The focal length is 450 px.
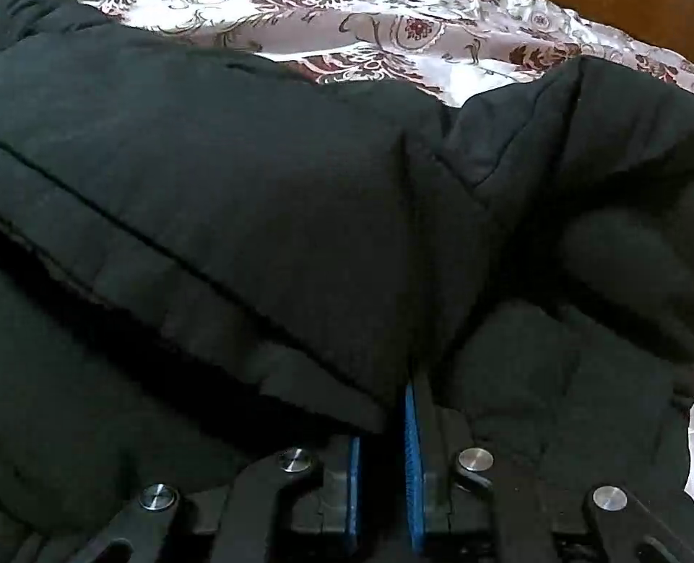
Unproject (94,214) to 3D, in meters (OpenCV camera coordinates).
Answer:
(-0.056, -0.014, 0.086)

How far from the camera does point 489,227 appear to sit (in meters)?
0.132

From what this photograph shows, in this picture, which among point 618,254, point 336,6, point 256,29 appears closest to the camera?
point 618,254

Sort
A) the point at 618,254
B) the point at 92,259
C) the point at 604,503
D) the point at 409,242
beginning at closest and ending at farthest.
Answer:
the point at 604,503, the point at 92,259, the point at 409,242, the point at 618,254

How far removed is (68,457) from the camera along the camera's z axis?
0.285ft

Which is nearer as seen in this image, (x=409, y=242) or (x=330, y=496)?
(x=330, y=496)

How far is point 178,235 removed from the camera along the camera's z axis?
88 millimetres

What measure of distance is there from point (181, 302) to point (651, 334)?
0.160 m

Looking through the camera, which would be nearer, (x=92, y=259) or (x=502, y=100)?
(x=92, y=259)

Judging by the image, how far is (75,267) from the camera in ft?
0.263

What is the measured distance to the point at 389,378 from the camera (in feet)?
0.318

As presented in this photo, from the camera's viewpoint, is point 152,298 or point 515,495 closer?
point 515,495

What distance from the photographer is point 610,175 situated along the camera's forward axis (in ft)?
0.417

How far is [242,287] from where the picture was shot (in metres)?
0.090

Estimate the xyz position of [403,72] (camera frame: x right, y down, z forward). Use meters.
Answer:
(0.053, -0.203, 0.398)

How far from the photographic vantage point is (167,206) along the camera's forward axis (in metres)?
0.090

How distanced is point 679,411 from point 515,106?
14.1 cm

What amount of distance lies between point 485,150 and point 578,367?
0.086 m

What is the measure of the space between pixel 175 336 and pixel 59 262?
3.1 centimetres

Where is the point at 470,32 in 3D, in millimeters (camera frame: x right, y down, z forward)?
(154, -316, 488)

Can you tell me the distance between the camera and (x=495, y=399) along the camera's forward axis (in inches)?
5.37

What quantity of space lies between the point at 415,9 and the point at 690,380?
30.47 inches

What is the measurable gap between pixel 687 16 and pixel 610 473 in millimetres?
1572
